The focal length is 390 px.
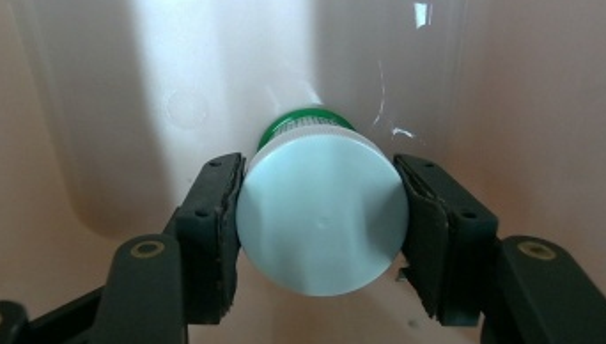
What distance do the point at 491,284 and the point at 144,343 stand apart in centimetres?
6.0

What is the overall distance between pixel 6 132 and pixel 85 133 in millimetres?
26

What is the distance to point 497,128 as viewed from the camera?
0.498 feet

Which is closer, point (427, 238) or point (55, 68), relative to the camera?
point (427, 238)

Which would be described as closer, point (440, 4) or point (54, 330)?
point (54, 330)

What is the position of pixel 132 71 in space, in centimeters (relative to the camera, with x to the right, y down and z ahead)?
(-5.7, -3.3, 12.4)

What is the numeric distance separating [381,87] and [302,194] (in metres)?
0.073

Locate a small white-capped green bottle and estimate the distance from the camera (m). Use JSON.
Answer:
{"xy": [318, 217], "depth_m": 0.082}

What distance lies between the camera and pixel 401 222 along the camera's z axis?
86mm

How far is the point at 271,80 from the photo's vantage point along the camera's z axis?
13.2 centimetres

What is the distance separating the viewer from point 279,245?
0.082 metres

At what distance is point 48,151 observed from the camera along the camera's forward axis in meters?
0.129

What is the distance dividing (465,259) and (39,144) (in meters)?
0.135

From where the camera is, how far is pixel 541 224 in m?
0.175

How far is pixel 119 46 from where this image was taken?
12.0cm

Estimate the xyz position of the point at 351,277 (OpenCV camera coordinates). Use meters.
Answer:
(0.010, 0.022, 0.083)

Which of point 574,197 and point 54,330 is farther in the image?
point 574,197

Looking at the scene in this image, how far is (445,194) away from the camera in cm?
8.1
